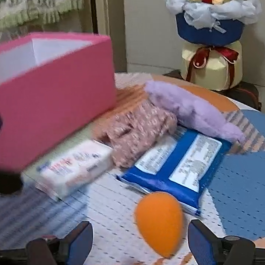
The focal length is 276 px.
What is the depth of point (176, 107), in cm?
28.4
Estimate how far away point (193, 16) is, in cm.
60.9
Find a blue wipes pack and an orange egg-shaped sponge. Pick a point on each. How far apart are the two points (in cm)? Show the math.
Blue wipes pack: pixel (176, 163), depth ~ 27.4 cm
Orange egg-shaped sponge: pixel (159, 222), depth ~ 21.0 cm
Difference across the image ~ 5.1 cm
Depth difference = 27.4 - 21.0 = 6.4 cm
Total distance = sqrt(difference across the image**2 + depth difference**2) = sqrt(5.1**2 + 6.4**2) = 8.2 cm
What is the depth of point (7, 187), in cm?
14.0
